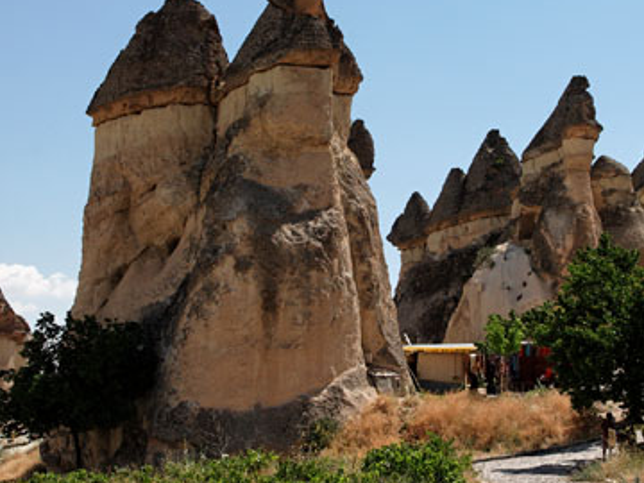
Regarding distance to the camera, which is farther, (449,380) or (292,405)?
(449,380)

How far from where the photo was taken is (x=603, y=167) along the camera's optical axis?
3440 cm

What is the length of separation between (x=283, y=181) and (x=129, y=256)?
4.47m

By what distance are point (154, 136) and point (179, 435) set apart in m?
6.80

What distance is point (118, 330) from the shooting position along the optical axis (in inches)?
762

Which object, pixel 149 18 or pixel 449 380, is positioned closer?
pixel 149 18

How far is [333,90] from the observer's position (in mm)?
22231

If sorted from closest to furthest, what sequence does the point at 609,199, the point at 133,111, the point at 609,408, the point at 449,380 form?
the point at 609,408 < the point at 133,111 < the point at 449,380 < the point at 609,199

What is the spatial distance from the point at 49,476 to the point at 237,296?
17.7 ft

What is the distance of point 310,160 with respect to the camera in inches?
767

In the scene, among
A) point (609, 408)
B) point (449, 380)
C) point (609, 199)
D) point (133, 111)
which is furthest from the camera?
point (609, 199)

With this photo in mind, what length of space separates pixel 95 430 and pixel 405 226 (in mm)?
26052

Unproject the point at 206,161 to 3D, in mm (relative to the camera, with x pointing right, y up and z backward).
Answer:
(-2409, 1671, -21122)

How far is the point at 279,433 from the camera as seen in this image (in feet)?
57.8

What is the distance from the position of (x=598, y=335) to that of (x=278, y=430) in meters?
6.46

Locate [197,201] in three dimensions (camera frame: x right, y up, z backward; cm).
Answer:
(-254, 83, -2075)

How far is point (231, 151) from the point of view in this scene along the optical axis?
19779mm

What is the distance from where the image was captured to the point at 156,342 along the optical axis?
64.0 feet

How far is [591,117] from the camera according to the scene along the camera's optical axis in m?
31.0

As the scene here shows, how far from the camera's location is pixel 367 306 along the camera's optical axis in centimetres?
2090

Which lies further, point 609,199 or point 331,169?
point 609,199

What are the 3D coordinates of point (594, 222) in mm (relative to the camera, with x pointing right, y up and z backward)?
(8364, 569, -30381)

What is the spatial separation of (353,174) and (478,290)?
12.2 meters
